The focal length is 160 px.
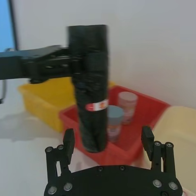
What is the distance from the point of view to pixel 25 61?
157mm

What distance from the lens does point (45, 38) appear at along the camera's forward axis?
751 millimetres

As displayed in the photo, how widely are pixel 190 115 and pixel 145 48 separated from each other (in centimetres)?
22.8

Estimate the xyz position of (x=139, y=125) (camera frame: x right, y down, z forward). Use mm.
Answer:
(114, 75, 435)

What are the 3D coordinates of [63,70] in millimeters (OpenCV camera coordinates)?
(-34, -26, 157)

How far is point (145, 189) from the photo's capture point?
96 millimetres

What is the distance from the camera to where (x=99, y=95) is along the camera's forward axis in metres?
0.176

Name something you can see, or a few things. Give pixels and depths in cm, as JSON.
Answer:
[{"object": "bag", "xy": [89, 85], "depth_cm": 16.8}]

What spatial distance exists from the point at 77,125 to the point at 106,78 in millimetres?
166

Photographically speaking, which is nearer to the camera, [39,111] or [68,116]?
[68,116]

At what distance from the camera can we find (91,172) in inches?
4.32

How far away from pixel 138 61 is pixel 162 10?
0.498 feet

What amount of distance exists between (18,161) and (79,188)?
26.9 cm

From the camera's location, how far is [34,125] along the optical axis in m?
0.405

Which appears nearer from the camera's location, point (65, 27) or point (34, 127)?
point (34, 127)

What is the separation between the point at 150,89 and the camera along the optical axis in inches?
19.94

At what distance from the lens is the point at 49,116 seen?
1.259ft

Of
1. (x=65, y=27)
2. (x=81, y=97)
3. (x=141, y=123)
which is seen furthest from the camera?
(x=65, y=27)
